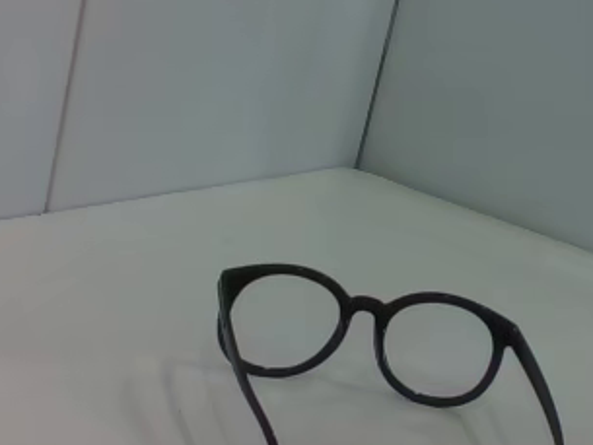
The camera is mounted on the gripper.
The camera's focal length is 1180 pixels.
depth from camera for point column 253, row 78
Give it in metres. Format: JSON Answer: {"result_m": 0.841}
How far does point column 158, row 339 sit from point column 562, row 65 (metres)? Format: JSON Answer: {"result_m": 0.482}
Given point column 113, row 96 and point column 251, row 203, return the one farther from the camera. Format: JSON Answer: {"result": "point column 251, row 203"}
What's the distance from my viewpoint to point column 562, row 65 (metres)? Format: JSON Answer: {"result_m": 0.925}
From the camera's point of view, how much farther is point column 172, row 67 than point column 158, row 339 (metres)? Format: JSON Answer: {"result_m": 0.177}
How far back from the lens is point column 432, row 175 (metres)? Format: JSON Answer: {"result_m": 1.001}
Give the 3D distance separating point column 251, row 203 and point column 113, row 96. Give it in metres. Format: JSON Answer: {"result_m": 0.163}
